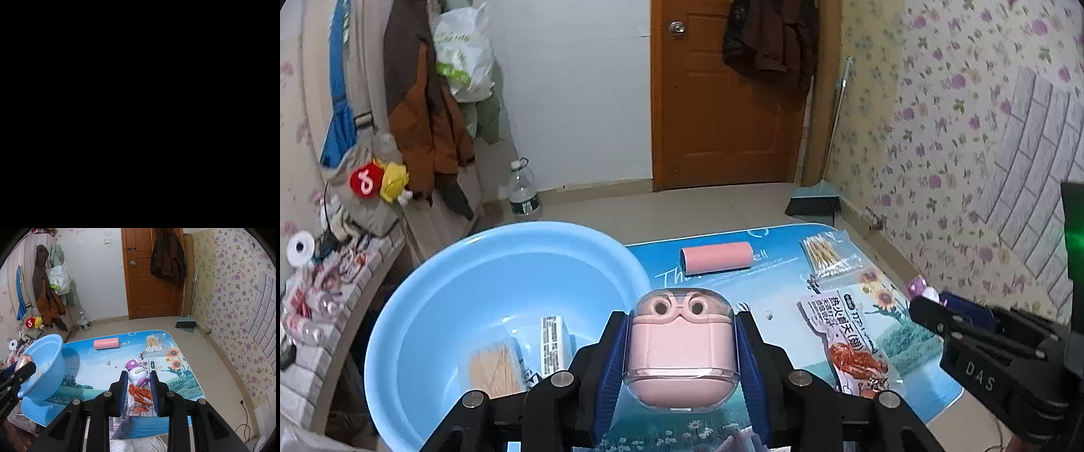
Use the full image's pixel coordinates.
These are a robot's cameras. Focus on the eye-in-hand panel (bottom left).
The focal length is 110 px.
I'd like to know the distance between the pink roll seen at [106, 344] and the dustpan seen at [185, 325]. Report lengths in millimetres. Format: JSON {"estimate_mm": 1309}
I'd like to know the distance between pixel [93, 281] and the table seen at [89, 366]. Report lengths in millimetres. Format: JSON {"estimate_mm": 1406}
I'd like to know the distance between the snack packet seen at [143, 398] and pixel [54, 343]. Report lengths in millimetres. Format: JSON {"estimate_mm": 334}
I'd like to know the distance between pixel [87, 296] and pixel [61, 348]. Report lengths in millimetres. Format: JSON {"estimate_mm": 1444}
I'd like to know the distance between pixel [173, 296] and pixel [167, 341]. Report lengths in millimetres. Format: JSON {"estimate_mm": 1430}
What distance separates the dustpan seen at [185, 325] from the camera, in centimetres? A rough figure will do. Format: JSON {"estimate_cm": 136}
